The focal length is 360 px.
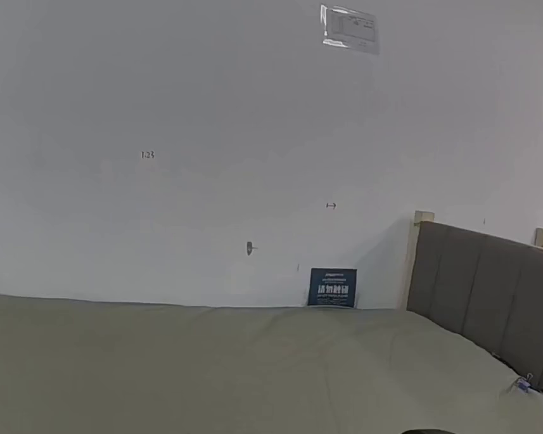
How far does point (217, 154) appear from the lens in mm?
1100

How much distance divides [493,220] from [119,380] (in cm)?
152.2

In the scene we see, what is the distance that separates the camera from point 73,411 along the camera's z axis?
44.6 cm

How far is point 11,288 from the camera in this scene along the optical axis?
95.5 cm

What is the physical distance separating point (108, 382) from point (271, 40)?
108.3 centimetres

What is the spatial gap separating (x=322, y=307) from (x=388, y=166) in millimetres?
537

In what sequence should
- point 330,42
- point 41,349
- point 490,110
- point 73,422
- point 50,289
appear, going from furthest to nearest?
point 490,110 → point 330,42 → point 50,289 → point 41,349 → point 73,422

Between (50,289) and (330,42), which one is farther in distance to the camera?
(330,42)

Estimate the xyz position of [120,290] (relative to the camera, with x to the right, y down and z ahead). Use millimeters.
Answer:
(-475, 232, 1052)

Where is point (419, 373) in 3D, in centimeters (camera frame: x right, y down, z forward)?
(33.5, 32.3, 70.2)

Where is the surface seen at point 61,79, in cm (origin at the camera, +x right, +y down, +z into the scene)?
(-63.2, -45.5, 95.0)

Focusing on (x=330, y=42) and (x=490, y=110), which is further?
(x=490, y=110)

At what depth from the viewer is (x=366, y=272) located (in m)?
1.262

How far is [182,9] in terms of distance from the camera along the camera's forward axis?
3.364ft

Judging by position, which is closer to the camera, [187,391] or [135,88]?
[187,391]

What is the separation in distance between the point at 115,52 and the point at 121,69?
0.062 m

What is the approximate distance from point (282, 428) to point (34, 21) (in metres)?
1.324

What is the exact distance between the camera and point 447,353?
2.593 feet

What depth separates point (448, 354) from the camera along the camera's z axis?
0.784 m

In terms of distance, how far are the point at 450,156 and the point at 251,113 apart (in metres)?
0.789

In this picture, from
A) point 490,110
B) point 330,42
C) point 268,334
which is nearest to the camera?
point 268,334

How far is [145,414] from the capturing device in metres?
0.487

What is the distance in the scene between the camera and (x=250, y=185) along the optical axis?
1135 millimetres
